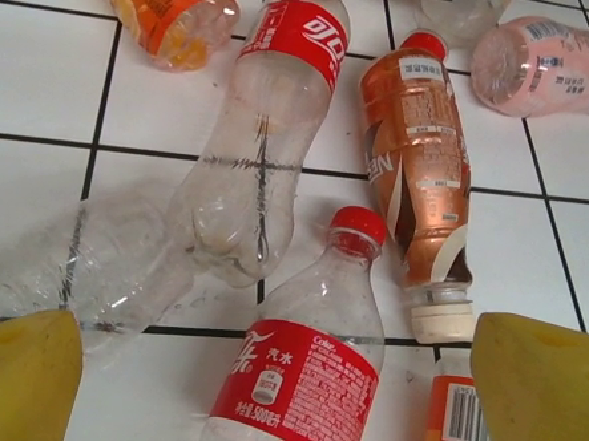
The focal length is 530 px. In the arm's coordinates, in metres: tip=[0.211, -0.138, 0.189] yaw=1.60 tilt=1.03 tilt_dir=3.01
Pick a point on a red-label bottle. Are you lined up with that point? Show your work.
Red-label bottle: pixel (305, 391)
Spot straight below the gripper: (175, 414)
Error right in the image ≈ 0.045 m
Error up in the image ≈ 0.006 m
Image right, in the arm's axes = (cos(yaw), sin(yaw)) = (cos(1.60), sin(1.60)) = (-0.029, 1.000)
Image up, in the arm's axes = (-sin(yaw), cos(yaw)) = (-1.000, -0.029)
Move = error right · image right + error up · image up = 0.045 · (-0.029, 1.000) + 0.006 · (-1.000, -0.029) = (-0.007, 0.045) m
New position = tip + move = (0.211, -0.138) + (-0.007, 0.045) = (0.204, -0.093) m
Distance to move = √((-0.007)² + 0.045²) = 0.046 m
Lined up (within 0.02 m)? 0.046 ≥ 0.02, so no
